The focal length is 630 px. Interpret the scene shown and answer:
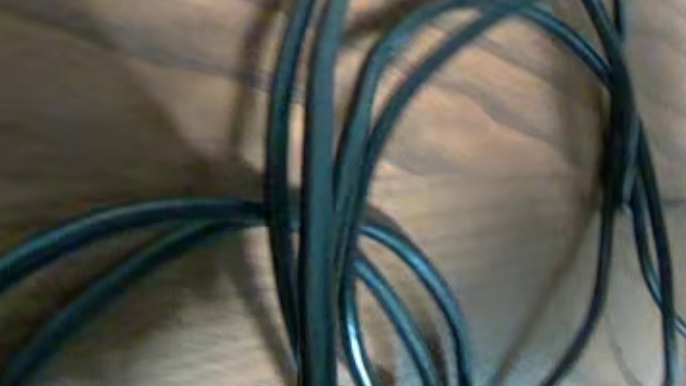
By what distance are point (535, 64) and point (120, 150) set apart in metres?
0.13

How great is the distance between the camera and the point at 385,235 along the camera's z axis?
0.14 metres

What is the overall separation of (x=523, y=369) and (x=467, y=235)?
6.2 centimetres

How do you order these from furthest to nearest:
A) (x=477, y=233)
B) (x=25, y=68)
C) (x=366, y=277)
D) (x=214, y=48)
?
(x=477, y=233), (x=366, y=277), (x=214, y=48), (x=25, y=68)

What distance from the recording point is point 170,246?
105 millimetres

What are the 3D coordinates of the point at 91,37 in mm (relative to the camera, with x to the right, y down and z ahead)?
(-38, -24, 93)

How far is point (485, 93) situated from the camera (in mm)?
171

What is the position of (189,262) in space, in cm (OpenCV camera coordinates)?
(-2.7, 1.2, 10.9)

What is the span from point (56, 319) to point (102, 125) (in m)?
0.03

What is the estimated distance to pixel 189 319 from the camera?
110mm

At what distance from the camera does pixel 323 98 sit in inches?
4.48

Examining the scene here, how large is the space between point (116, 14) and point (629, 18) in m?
0.20

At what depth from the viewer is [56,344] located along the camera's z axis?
0.09 meters

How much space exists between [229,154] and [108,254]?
0.03 m

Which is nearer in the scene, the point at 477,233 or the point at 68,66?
the point at 68,66

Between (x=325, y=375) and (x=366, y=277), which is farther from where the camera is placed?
(x=366, y=277)

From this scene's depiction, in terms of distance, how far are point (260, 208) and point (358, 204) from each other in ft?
0.08

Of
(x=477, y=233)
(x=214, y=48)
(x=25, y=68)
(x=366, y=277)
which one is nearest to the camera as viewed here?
(x=25, y=68)

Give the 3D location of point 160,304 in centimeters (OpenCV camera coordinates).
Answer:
(-3.2, 1.9, 10.6)

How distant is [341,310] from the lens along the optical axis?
5.11 inches

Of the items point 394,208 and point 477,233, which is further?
point 477,233

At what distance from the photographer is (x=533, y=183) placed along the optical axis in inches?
7.69

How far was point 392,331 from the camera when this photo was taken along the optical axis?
154 millimetres
